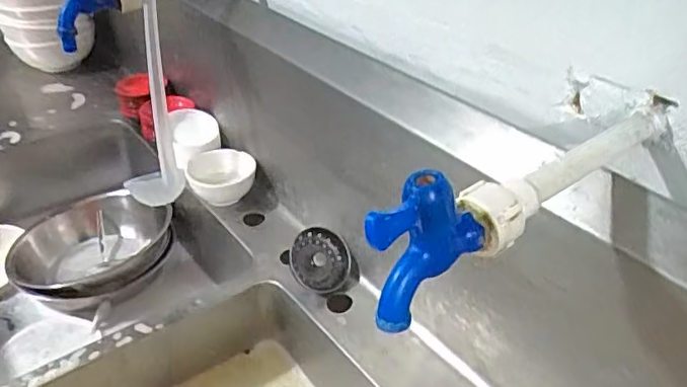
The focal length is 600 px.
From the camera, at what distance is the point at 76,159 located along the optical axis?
3.510ft

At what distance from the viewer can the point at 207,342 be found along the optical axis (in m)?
0.72

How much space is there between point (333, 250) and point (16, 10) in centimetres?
83.3

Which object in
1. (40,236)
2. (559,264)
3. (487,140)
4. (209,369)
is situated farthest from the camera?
(40,236)

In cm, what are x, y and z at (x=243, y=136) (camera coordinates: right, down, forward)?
(-14.8, -8.5, 88.5)

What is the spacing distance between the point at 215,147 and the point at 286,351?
31.1 cm

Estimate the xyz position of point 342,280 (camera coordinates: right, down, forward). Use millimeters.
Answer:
(-1, 105, 722)

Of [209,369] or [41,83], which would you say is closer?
[209,369]

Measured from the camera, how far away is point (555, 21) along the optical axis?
3.033ft

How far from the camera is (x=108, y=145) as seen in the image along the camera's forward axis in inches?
41.42

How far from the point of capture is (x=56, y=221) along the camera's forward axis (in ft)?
3.21

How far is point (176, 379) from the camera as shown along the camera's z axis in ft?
2.37

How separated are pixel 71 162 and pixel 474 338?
80.6 cm

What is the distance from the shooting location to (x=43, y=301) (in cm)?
87.2

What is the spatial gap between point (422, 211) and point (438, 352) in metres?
0.37

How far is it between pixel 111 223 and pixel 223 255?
21.6cm

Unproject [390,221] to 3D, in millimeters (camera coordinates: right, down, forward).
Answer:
(23, 14, 291)

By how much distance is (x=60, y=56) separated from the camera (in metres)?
1.19

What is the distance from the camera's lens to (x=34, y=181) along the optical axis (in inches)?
41.60

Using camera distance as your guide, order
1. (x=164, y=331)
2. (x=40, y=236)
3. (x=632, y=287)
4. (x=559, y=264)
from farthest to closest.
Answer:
(x=40, y=236) → (x=164, y=331) → (x=559, y=264) → (x=632, y=287)

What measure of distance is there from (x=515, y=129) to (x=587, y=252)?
0.424 ft

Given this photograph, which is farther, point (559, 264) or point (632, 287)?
point (559, 264)
